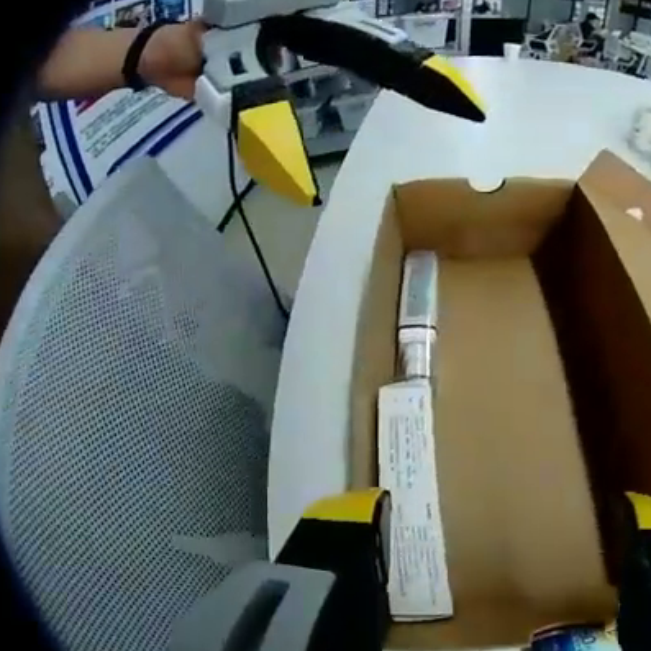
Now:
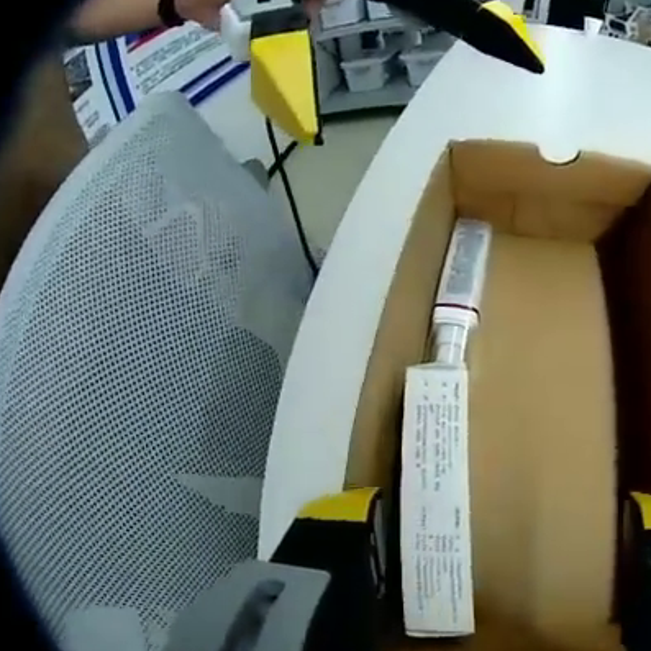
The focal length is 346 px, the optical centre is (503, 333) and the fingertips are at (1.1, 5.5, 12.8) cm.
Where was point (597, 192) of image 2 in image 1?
[526, 211]
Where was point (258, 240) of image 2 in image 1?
[233, 293]
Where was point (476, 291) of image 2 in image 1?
[432, 311]
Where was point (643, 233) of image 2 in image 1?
[572, 241]
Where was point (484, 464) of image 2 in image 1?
[453, 461]
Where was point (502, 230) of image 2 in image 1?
[447, 256]
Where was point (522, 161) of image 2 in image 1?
[456, 195]
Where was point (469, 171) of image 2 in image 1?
[412, 209]
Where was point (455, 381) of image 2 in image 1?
[420, 395]
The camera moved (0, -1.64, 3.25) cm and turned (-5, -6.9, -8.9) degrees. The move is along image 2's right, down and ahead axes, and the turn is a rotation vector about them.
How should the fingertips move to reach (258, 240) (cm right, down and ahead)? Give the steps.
Same point in image 1: (233, 293)
Lens distortion: too large to triangulate
Estimated depth ≈ 20.8 cm
Right of the camera ≈ -18.7 cm
Down from the camera ≈ -7.1 cm
Offset = (right, down, depth) - fingertips = (-18.7, -7.1, 20.8) - (1.1, 5.5, 12.8) = (-19.8, -12.6, 8.0) cm
Between the fingers? no
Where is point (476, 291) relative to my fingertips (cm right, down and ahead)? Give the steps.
Same point in image 1: (432, 311)
Lens distortion: small
With the camera's turn undone = (432, 311) rotated by (5, 6.9, 8.9) degrees = (480, 274)
Parallax in y = 274 - 291 = -17 px
Pixels from centre = 274 - 333 = -59 px
Depth = (focal length × move down - pixels from centre × move ahead) / parallax = (346 × (-1.64) - (-59) × 3.25) / (-17) = (-567.44 - (-191.75)) / (-17) = -375.69 / (-17) = 22.1 cm
Right of the camera = (x - centre x) × depth / focal length = (476 - 503) × 22.1 / 346 = -1.7 cm
Down from the camera = (y - centre y) × depth / focal length = (291 - 333) × 22.1 / 346 = -2.7 cm
Offset = (right, down, depth) - fingertips = (-1.7, -2.7, 22.1) - (1.1, 5.5, 12.8) = (-2.8, -8.2, 9.3) cm
Between the fingers? no
